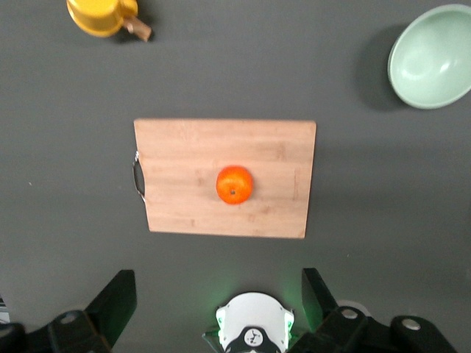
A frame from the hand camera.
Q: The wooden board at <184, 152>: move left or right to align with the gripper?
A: right
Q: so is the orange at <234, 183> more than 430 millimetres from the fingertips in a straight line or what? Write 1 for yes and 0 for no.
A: 0
